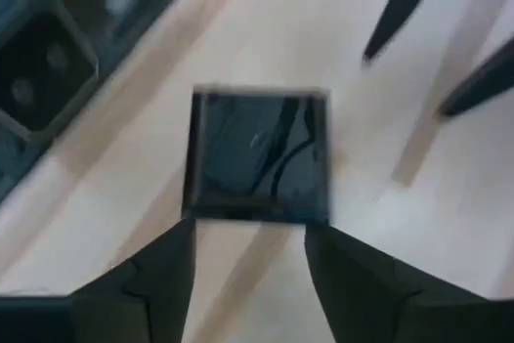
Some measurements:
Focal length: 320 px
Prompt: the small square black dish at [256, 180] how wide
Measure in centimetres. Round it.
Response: 6 centimetres.

